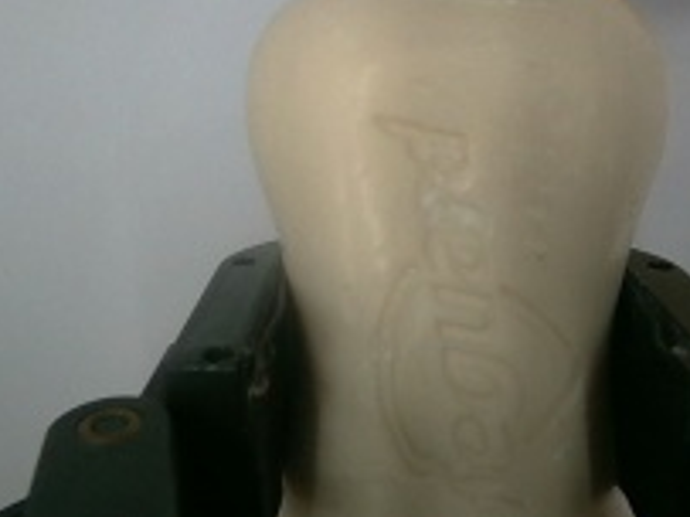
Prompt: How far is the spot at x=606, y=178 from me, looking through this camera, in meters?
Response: The depth is 0.071 meters.

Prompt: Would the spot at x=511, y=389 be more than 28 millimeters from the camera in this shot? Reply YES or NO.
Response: YES.

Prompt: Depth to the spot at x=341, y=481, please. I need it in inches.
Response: Somewhere near 2.8 inches.

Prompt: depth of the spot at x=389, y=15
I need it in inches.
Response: Somewhere near 2.7 inches.

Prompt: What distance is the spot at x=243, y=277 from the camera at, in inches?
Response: Around 3.3 inches.

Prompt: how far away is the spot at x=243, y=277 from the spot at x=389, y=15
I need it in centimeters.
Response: Approximately 3.3 centimeters.

